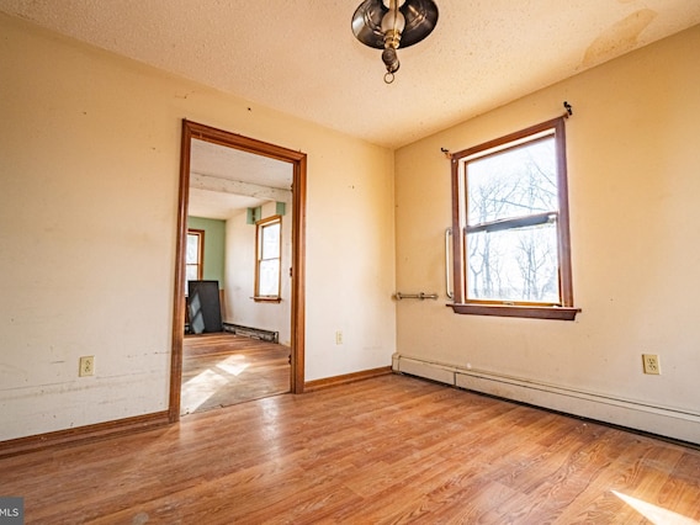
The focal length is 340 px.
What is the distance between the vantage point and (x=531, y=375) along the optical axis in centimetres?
260

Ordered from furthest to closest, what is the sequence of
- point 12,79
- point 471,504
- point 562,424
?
point 562,424 → point 12,79 → point 471,504

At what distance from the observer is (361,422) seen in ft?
7.27

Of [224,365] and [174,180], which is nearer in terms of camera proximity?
[174,180]

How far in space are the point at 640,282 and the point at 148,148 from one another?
3182mm

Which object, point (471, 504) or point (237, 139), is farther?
point (237, 139)

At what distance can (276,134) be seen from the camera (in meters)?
2.83

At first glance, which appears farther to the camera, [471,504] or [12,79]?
[12,79]

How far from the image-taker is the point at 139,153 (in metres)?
2.15

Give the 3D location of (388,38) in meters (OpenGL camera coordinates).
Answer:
(0.17, 1.03, -1.59)

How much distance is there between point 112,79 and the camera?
2078 millimetres

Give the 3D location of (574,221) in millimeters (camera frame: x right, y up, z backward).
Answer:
(1531, 282, -2437)

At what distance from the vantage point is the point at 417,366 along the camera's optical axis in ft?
11.0

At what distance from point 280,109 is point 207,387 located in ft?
8.01

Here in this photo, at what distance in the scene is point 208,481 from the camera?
1.48 metres

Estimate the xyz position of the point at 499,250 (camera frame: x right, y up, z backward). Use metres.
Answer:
(1.21, 0.09, -2.86)

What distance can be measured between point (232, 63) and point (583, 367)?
3073 millimetres

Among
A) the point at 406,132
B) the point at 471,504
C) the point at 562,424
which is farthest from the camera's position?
the point at 406,132

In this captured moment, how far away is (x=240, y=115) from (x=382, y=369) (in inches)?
104

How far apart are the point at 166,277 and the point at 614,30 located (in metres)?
3.09

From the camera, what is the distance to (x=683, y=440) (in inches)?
77.2

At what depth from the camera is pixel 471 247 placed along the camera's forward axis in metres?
3.06

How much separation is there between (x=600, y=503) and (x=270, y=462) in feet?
4.59
